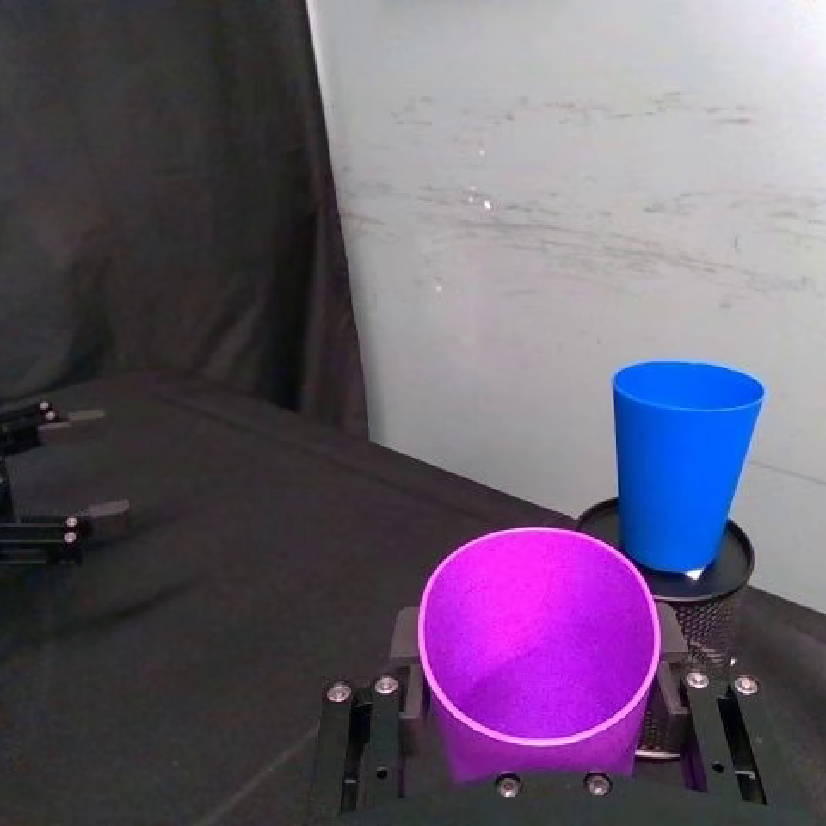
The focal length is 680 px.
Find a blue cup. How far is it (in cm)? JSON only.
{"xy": [684, 413], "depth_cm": 26.3}
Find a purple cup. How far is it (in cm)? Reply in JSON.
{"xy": [539, 620], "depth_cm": 16.9}
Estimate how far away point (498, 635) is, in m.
0.17
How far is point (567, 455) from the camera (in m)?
0.86
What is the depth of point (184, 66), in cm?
75.8
